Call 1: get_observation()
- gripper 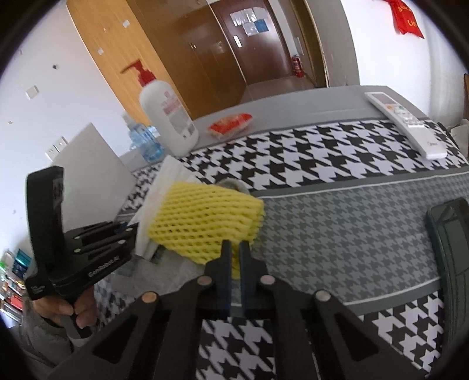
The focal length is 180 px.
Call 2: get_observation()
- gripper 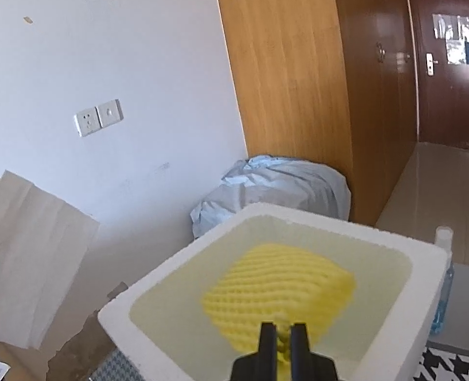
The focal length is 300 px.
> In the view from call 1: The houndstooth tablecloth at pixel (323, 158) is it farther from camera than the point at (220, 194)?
Yes.
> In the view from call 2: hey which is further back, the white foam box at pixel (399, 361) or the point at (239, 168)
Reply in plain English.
The point at (239, 168), I'd say.
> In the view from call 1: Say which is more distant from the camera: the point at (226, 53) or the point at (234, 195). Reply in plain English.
The point at (226, 53) is further away.
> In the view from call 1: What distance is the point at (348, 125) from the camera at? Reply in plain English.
The depth is 20.3 centimetres.
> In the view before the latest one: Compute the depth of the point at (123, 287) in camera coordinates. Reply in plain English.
About 16.2 centimetres.
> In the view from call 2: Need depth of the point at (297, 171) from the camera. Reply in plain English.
It's about 134.1 centimetres away.
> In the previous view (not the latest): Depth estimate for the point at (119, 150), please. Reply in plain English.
Maybe 126.1 centimetres.
